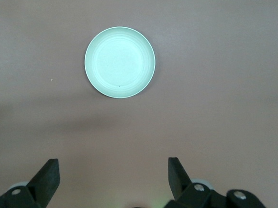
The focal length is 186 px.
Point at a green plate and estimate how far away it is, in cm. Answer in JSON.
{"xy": [119, 61], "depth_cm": 60.5}
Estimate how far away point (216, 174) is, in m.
0.681
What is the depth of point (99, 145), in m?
0.654
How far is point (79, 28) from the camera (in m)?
0.589
